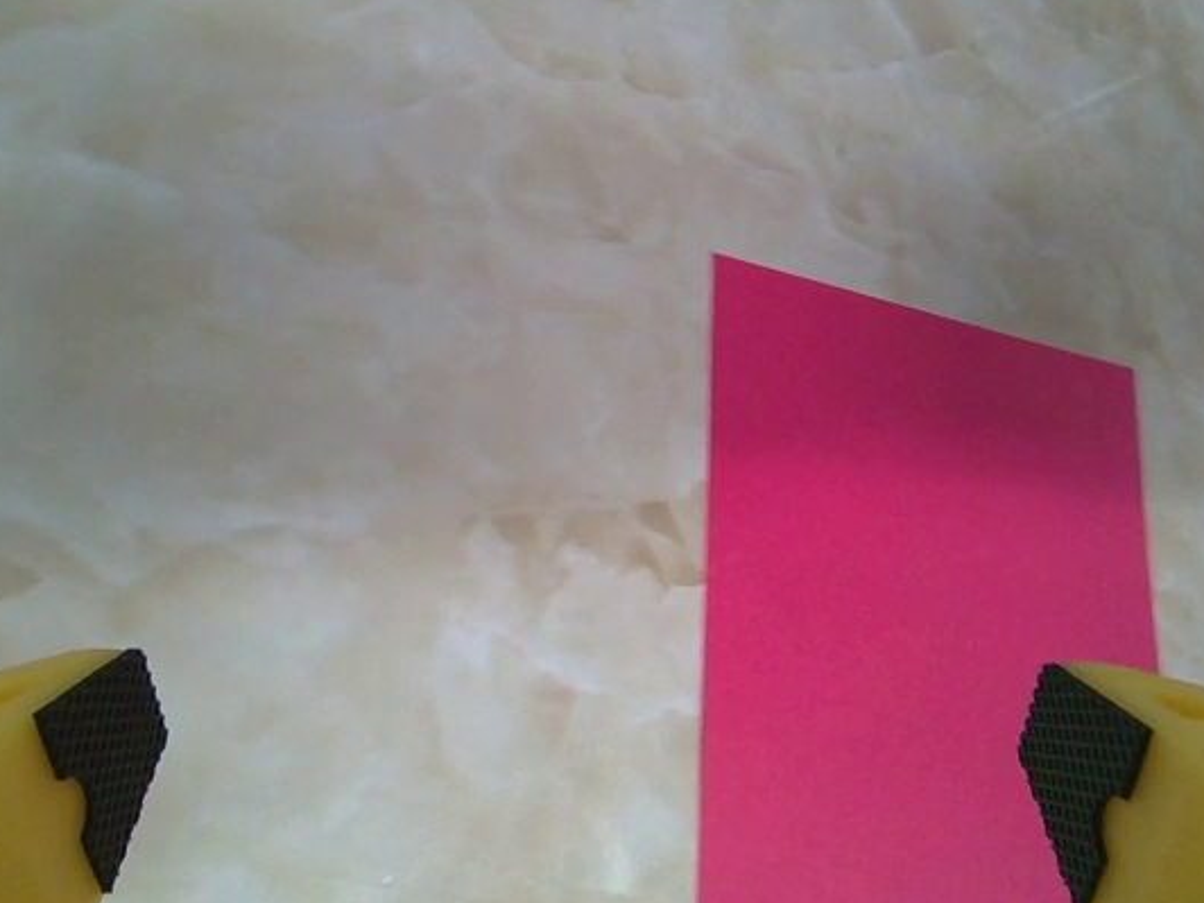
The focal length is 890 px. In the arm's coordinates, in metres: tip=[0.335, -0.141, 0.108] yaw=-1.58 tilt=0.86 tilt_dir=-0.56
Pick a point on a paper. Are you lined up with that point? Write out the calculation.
Paper: at (929, 532)
Where the gripper would land if it went straight down: (341, 654)
Gap right in the image ≈ 0.167 m
Gap up in the image ≈ 0.030 m
Image right, in the arm's axes = (cos(yaw), sin(yaw)) = (cos(-1.58), sin(-1.58)) = (-0.009, -1.000)
Image up, in the arm's axes = (-sin(yaw), cos(yaw)) = (1.000, -0.009)
Move = gap right × image right + gap up × image up = 0.167 × (-0.009, -1.000) + 0.030 × (1.000, -0.009) = (0.028, -0.167) m
Target = tip + move = (0.335, -0.141) + (0.028, -0.167) = (0.363, -0.308) m
Length of the move = √(0.028² + (-0.167)²) = 0.169 m
Lined up (within 0.02 m)? 0.169 ≥ 0.02, so no
